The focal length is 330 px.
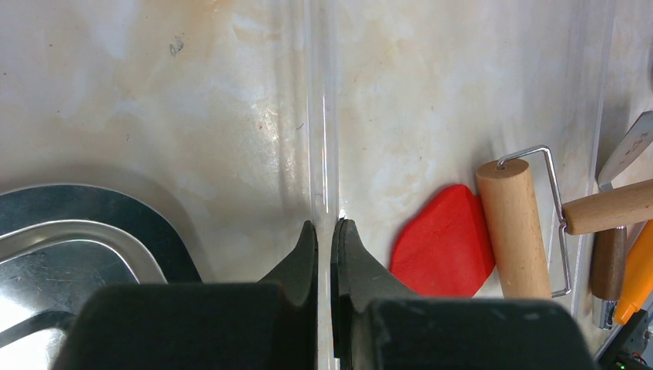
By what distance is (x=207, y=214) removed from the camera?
0.133 m

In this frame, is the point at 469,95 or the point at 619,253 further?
the point at 619,253

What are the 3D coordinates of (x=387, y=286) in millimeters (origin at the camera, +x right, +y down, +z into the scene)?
(14, 25, 83)

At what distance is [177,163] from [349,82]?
84 mm

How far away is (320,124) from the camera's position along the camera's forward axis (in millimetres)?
153

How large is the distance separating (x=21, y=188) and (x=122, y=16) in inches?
2.49

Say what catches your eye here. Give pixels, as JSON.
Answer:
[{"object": "clear sheet", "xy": [323, 116]}]

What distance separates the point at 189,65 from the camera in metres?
0.121

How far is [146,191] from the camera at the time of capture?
0.121m

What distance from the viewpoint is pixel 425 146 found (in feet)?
0.621

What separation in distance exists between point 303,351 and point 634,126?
0.340m

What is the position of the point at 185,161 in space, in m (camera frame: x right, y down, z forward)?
(-0.055, -0.009, 0.126)

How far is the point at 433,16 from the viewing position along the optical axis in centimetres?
17.6

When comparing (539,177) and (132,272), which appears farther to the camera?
(539,177)

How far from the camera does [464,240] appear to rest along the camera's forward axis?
0.213 m

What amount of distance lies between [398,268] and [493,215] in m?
0.073

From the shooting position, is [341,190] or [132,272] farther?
[341,190]

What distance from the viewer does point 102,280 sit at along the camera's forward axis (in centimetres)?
11.7
